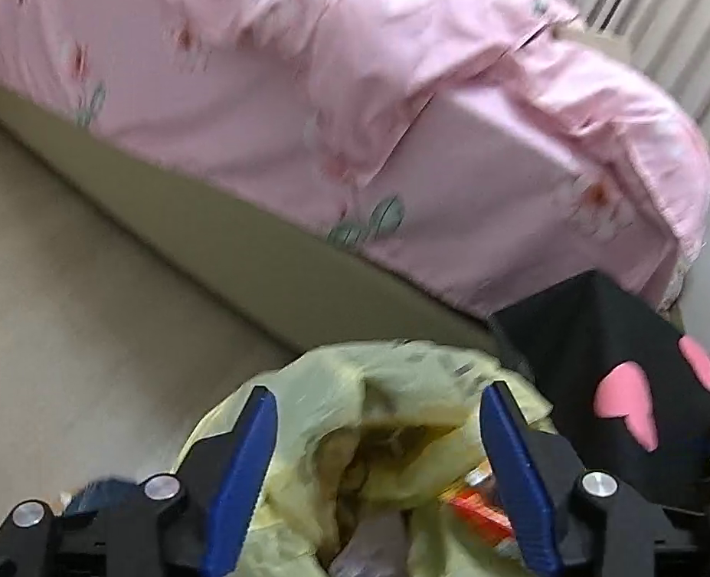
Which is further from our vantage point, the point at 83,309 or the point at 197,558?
the point at 83,309

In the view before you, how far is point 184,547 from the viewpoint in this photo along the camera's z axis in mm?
67

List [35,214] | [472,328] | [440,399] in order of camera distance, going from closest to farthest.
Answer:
[440,399] → [472,328] → [35,214]

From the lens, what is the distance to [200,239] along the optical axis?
810 mm

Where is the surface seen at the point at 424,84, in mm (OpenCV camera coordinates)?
(77, -229, 490)

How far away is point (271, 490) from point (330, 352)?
0.093 meters

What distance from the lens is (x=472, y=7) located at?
0.497 meters

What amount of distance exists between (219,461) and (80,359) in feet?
2.543

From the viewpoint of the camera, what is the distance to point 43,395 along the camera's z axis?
640 mm

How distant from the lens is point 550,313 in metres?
0.473

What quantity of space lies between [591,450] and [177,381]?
667 mm

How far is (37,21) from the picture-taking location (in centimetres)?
72.2

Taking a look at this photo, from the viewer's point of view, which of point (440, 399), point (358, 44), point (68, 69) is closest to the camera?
point (440, 399)

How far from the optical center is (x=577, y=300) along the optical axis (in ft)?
1.467

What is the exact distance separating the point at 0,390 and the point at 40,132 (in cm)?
61.4

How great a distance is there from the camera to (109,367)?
0.726 metres

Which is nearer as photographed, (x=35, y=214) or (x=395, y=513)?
(x=395, y=513)

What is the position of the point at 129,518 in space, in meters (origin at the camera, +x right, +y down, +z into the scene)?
(-0.039, 0.040, 0.068)

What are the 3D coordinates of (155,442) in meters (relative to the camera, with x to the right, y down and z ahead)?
(-0.319, 0.244, 0.672)

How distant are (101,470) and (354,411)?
0.587m

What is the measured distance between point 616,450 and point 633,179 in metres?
0.332

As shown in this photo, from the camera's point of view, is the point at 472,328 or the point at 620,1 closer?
the point at 472,328

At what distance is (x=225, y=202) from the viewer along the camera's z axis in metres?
0.733
